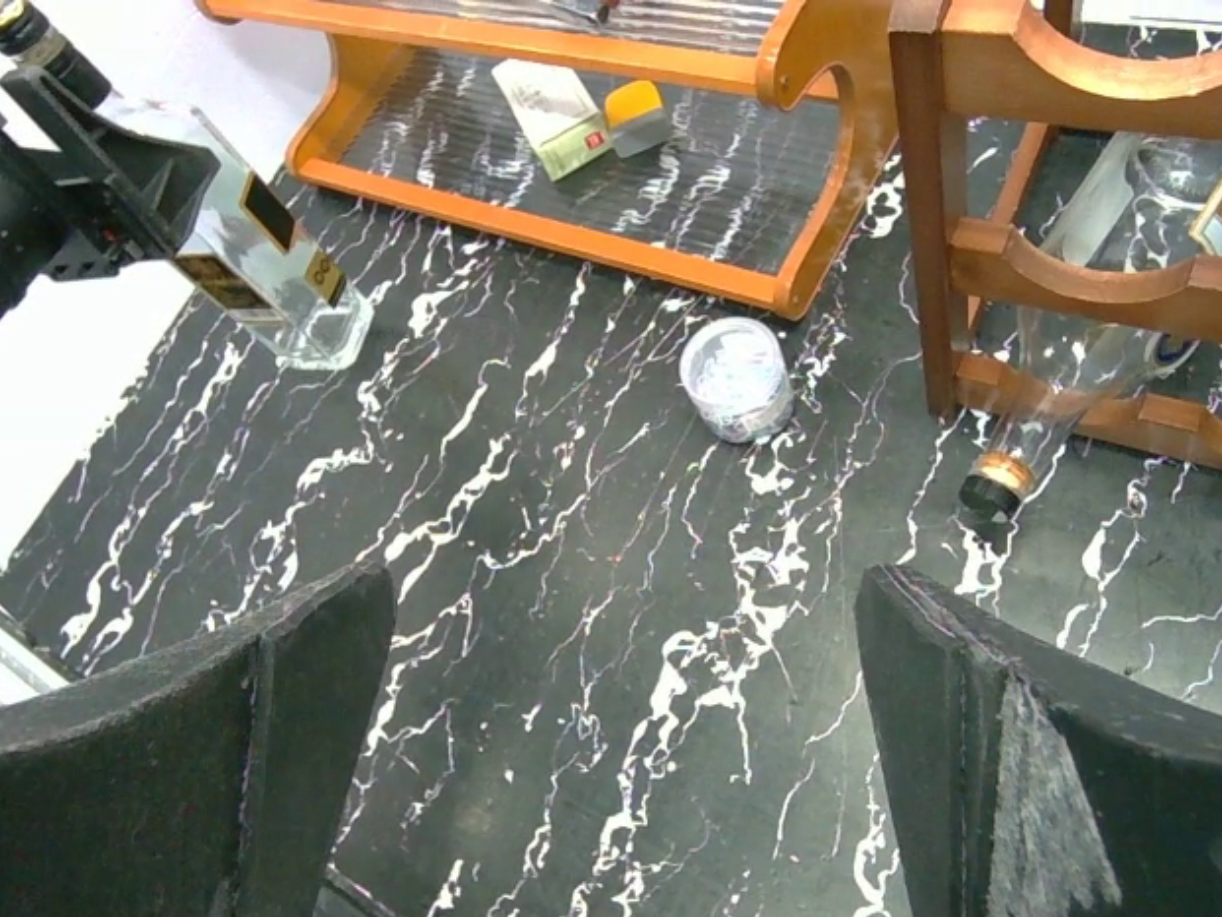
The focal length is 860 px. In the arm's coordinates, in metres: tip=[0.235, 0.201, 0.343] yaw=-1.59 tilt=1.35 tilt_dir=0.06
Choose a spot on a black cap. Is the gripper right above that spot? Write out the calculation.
Black cap: pixel (990, 500)
Spot straight below the gripper: (868, 789)
Offset right in the image ≈ 0.080 m
Offset up in the image ≈ 0.122 m
Image right, in the arm's axes = (cos(yaw), sin(yaw)) = (cos(-1.59), sin(-1.59)) = (-0.019, -1.000)
Image up, in the arm's axes = (-sin(yaw), cos(yaw)) = (1.000, -0.019)
Move = offset right * image right + offset up * image up = 0.080 * (-0.019, -1.000) + 0.122 * (1.000, -0.019) = (0.120, -0.082) m
New position = tip + move = (0.235, 0.201) + (0.120, -0.082) = (0.355, 0.119) m
Distance to move = sqrt(0.120^2 + (-0.082)^2) = 0.145 m
Lined up (within 0.02 m)? 0.145 >= 0.02, so no
